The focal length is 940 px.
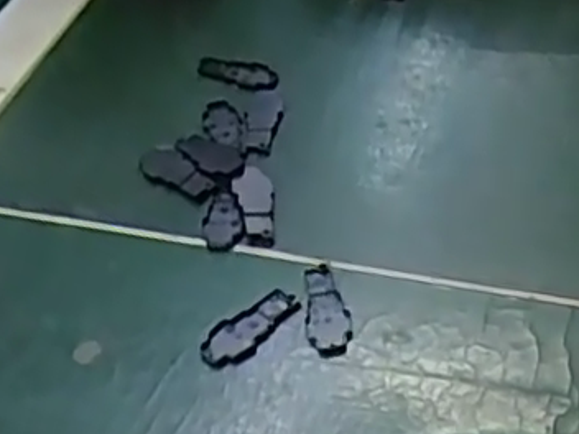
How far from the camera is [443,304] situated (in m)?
0.334

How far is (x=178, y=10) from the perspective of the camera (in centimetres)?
50.9

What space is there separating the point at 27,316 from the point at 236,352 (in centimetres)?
8.3

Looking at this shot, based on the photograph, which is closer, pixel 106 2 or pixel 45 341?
pixel 45 341

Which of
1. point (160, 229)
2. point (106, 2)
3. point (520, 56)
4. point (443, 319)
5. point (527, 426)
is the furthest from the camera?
point (106, 2)

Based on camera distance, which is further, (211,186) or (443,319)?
(211,186)

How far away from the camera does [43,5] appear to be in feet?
1.689

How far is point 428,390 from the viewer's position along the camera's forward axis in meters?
0.309

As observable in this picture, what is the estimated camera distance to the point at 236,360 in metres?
0.333

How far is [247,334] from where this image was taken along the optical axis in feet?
1.111

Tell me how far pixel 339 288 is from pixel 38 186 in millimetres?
145

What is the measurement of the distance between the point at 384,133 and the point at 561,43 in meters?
0.102

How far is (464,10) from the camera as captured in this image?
46.8cm

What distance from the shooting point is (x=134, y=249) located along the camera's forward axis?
38.1 cm

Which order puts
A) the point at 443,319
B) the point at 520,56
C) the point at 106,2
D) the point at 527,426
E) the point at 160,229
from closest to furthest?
the point at 527,426, the point at 443,319, the point at 160,229, the point at 520,56, the point at 106,2

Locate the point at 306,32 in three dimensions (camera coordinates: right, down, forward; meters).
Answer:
(0.009, -0.093, 0.478)

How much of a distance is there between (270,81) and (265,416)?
0.182 metres

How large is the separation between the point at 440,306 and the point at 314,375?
5.1cm

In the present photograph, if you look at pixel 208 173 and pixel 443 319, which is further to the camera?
pixel 208 173

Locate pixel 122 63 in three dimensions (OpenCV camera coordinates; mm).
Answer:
(-82, -76, 483)

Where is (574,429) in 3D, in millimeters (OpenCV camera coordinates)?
(92, 69, 294)

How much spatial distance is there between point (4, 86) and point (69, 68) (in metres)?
0.033

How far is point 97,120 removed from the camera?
0.450 meters
